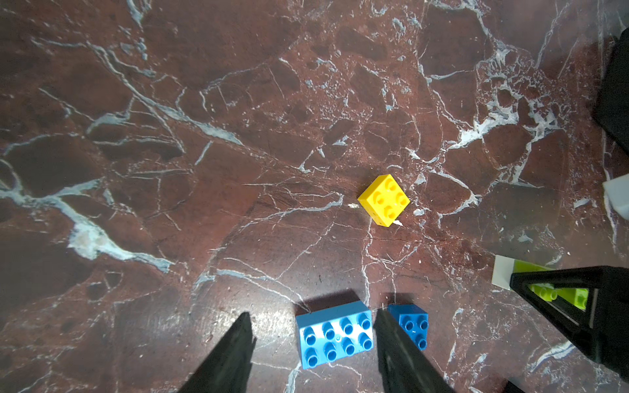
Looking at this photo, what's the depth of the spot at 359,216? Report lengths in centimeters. 20.8
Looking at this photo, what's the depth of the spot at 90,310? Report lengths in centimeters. 15.4
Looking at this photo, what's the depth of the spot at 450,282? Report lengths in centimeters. 23.7
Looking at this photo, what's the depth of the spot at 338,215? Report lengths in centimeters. 20.3
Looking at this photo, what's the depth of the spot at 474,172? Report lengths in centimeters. 24.5
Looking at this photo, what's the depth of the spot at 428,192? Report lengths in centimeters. 22.9
